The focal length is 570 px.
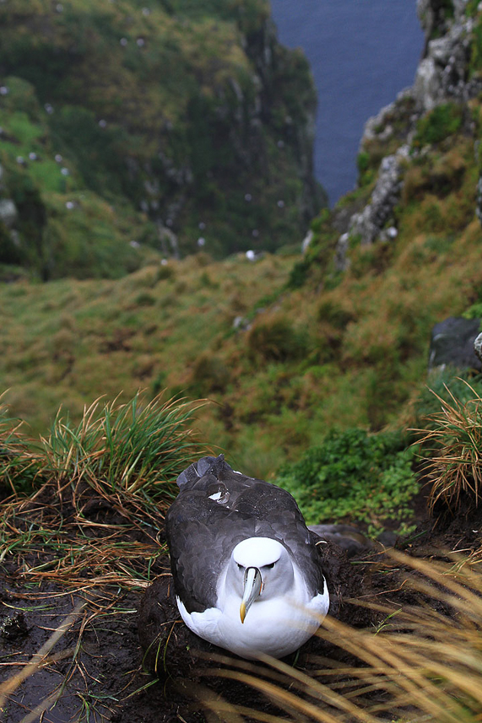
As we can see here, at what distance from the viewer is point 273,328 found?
10188 mm

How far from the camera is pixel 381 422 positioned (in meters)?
6.42

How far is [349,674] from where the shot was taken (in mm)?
2320

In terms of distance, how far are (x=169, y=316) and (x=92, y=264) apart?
97.0 ft

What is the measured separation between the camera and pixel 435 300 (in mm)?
6871

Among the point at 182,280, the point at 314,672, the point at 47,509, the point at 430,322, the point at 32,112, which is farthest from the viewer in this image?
the point at 32,112

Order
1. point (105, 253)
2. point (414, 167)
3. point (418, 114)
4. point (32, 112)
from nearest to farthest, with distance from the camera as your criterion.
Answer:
point (414, 167) → point (418, 114) → point (105, 253) → point (32, 112)

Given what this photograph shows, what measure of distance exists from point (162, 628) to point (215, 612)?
0.42m

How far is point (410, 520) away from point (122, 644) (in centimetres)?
243

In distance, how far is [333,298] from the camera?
10.2m

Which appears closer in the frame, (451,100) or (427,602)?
(427,602)

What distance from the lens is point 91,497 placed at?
146 inches

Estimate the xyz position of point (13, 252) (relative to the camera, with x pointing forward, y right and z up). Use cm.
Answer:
(3650, -1461, 701)

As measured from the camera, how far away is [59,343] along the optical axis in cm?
1723

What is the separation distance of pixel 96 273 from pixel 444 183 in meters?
36.0

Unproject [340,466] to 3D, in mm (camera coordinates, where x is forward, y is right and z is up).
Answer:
(5172, 908, -954)

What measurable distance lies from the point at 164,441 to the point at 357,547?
4.88ft

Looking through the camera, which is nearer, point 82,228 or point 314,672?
point 314,672

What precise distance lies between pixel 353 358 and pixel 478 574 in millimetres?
5729

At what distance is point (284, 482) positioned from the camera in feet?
17.7

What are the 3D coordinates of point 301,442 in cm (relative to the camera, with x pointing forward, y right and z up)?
(745, 80, -106)

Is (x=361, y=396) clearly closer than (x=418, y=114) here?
Yes

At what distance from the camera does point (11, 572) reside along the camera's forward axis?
3.19m
